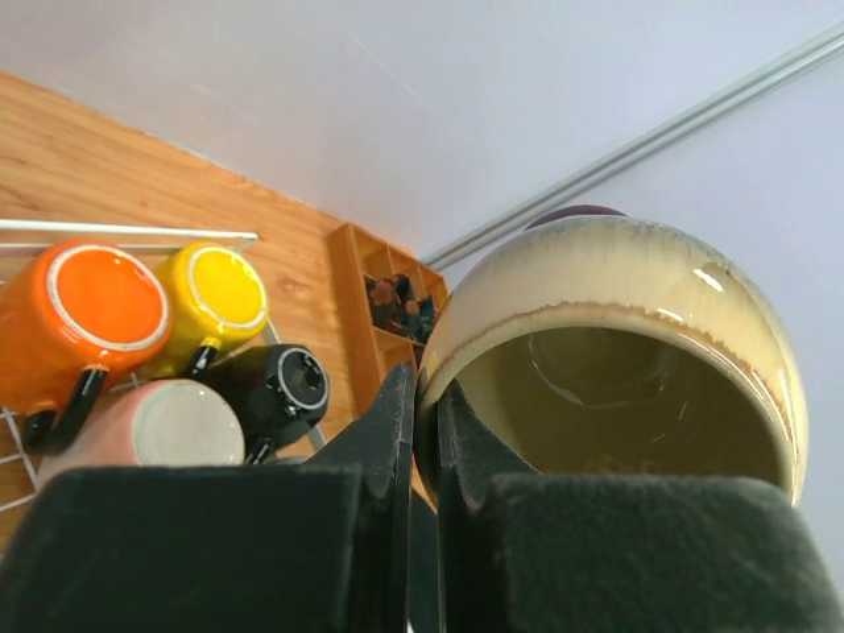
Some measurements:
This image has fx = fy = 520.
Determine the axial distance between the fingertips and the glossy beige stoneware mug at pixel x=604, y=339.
2.2 cm in the pointing direction.

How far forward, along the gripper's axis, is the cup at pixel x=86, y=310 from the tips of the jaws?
10.0 cm or so.

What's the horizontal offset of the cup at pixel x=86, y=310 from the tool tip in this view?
From here, 19.2 cm left.

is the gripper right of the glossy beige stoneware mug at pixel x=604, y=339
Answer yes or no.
no

